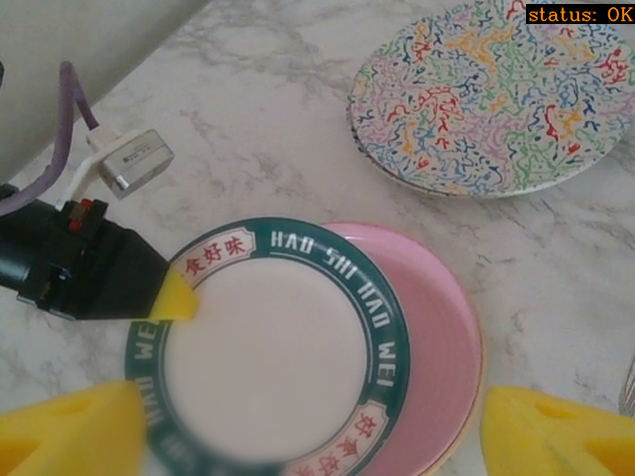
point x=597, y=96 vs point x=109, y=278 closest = point x=109, y=278
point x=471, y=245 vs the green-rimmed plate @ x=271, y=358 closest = green-rimmed plate @ x=271, y=358
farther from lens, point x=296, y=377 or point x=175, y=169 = point x=175, y=169
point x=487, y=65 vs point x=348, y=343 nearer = point x=348, y=343
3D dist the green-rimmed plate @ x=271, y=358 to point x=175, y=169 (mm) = 309
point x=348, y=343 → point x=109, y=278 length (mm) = 151
